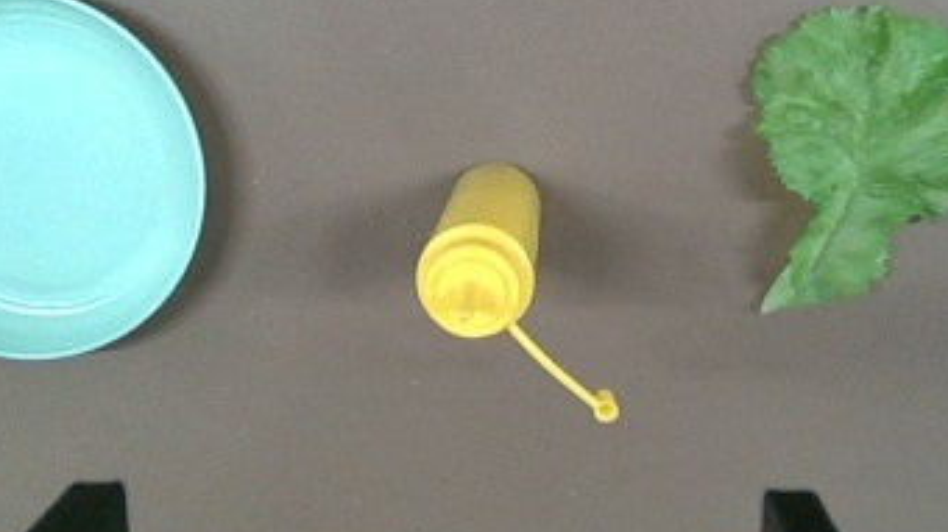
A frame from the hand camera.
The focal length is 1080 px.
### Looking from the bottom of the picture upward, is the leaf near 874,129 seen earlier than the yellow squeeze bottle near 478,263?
no

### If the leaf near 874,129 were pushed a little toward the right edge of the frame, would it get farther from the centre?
yes

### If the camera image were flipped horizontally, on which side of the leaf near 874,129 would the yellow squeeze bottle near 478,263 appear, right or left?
right

